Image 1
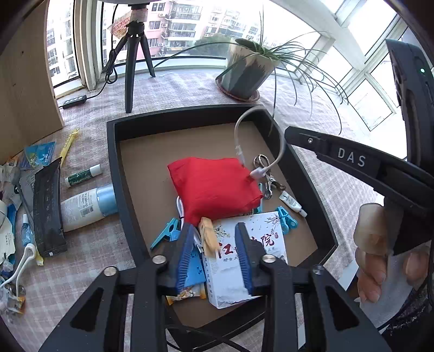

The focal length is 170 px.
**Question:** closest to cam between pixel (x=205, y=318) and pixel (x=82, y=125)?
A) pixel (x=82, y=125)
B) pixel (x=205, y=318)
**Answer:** B

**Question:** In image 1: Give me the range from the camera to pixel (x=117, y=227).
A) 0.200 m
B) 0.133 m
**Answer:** A

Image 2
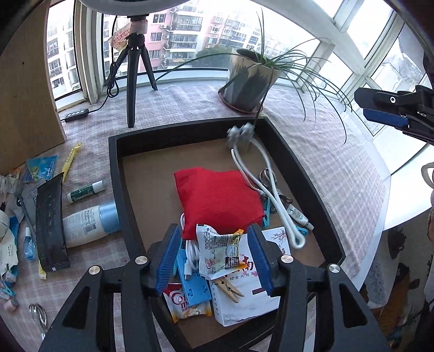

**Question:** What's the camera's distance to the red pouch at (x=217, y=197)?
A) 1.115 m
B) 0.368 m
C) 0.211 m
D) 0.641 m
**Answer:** C

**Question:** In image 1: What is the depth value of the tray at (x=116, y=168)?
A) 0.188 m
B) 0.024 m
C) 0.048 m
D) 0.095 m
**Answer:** A

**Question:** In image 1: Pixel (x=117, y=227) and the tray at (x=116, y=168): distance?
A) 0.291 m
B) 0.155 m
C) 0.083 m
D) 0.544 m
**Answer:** C

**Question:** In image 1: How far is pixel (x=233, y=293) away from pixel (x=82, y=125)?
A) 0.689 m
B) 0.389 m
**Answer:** B

